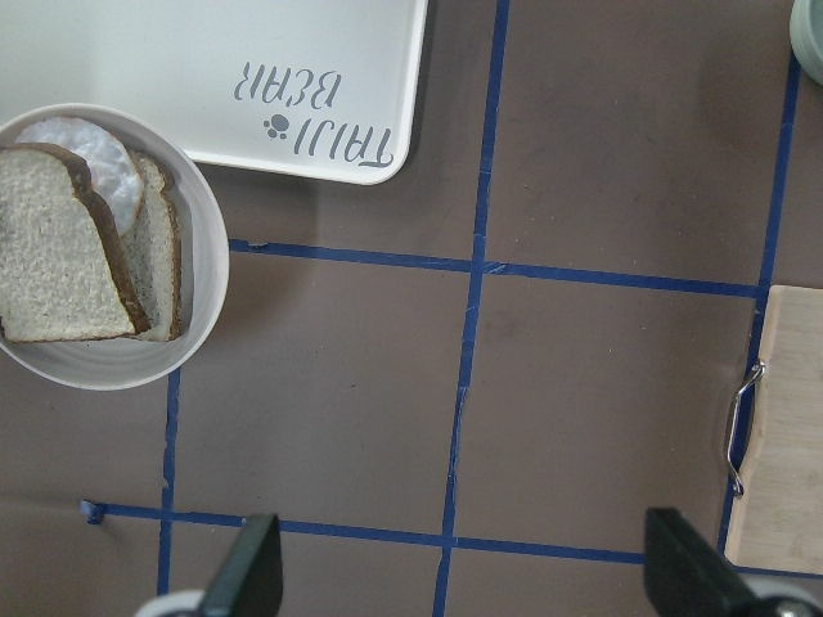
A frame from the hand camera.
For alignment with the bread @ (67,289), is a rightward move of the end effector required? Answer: no
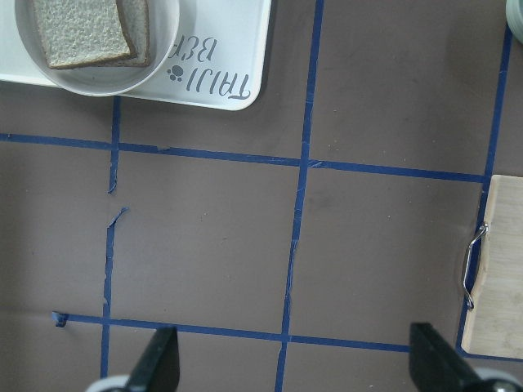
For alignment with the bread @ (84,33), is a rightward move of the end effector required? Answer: no
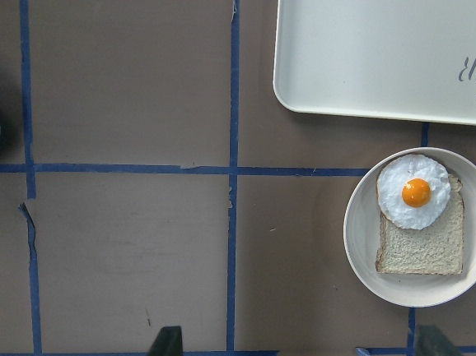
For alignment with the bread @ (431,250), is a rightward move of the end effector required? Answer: yes
